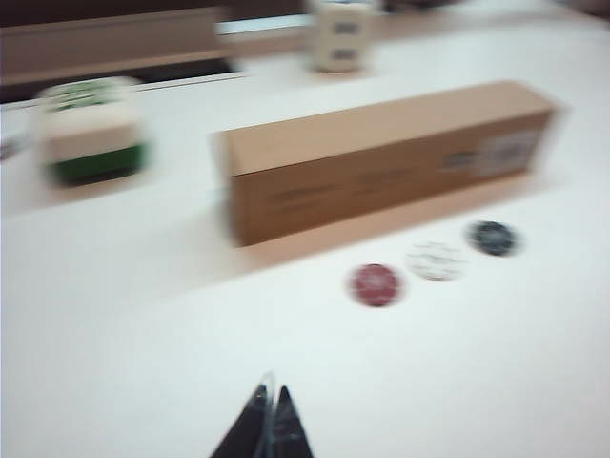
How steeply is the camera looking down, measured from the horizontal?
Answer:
43 degrees
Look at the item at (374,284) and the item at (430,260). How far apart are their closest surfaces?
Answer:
2cm
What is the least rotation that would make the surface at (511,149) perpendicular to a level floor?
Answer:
2 degrees
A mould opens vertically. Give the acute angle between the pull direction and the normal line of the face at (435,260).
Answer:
0 degrees
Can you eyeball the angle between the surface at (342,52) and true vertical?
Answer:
1 degree
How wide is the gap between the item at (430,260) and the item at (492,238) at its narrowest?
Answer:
2cm
